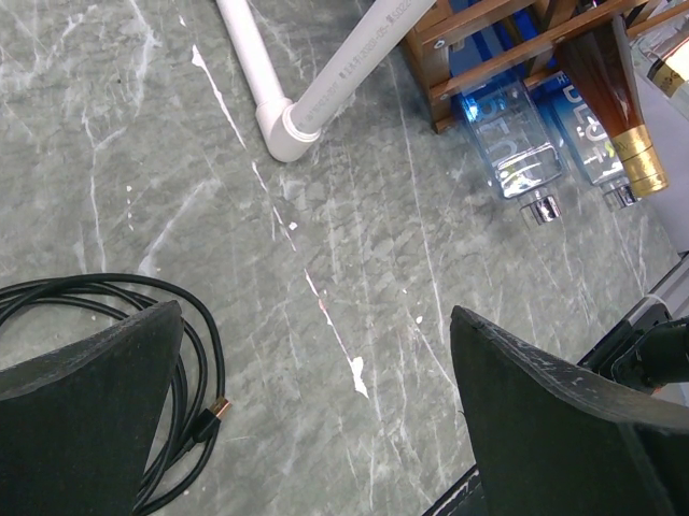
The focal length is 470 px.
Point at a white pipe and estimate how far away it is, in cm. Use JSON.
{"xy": [359, 53], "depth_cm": 28.2}
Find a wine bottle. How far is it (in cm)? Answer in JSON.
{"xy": [592, 54], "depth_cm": 42.2}
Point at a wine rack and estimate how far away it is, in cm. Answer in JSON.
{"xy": [444, 27], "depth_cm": 29.0}
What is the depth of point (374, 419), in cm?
37.1
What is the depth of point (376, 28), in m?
0.266
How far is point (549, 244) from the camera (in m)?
0.549
